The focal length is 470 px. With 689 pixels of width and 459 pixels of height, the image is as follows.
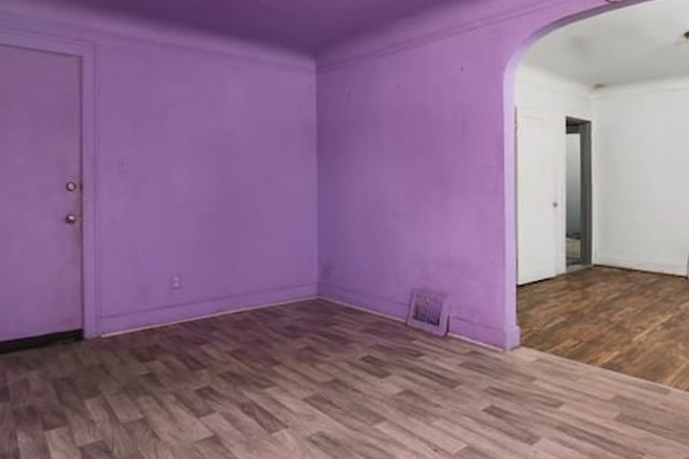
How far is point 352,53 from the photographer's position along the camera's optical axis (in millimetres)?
4680

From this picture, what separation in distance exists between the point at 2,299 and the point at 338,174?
2983 mm

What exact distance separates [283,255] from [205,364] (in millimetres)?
1871

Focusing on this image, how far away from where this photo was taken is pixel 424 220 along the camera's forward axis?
13.6 feet

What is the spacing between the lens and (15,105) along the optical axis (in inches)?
151

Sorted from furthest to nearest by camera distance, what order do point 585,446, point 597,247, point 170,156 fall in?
point 597,247
point 170,156
point 585,446

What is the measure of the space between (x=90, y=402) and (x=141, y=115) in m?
2.43

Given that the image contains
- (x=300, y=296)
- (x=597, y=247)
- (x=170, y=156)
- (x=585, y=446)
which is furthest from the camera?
(x=597, y=247)

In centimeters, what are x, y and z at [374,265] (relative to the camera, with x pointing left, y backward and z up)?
(-32, -471, -35)

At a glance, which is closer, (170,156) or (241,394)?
(241,394)

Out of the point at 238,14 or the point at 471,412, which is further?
the point at 238,14

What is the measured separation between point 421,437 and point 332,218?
3.11 meters

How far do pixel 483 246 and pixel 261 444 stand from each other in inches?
84.3

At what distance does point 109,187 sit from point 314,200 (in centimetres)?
203

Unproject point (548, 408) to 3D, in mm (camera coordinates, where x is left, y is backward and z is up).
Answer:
(-1143, -2610, -988)

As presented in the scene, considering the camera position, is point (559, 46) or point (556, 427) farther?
point (559, 46)

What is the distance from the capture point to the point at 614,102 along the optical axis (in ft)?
21.6

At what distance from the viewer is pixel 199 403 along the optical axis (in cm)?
289

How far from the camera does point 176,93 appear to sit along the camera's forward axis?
14.7 feet

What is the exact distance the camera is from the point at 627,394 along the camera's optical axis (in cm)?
271

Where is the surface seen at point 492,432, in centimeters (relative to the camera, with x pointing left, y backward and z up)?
(-75, -240, -101)

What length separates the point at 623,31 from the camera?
4046 mm

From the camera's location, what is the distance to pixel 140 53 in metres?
4.26
